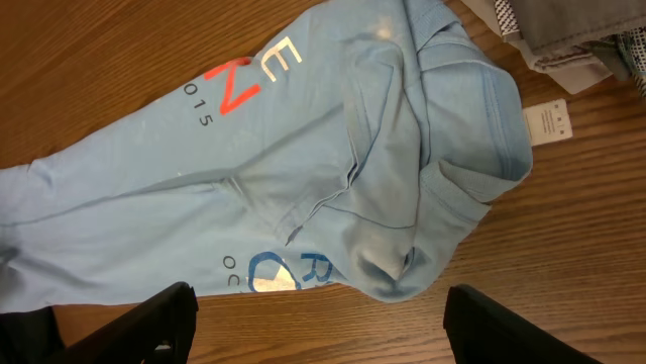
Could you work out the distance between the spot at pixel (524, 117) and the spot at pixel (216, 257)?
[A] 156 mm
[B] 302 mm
[B] 302 mm
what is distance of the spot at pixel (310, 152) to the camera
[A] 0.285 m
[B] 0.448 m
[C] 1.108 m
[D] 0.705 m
[A] 0.285 m
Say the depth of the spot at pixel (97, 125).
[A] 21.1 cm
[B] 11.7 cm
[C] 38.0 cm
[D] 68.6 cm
[C] 38.0 cm
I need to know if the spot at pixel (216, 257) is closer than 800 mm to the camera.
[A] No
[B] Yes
[B] Yes
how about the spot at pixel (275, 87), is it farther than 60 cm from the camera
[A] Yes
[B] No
[B] No
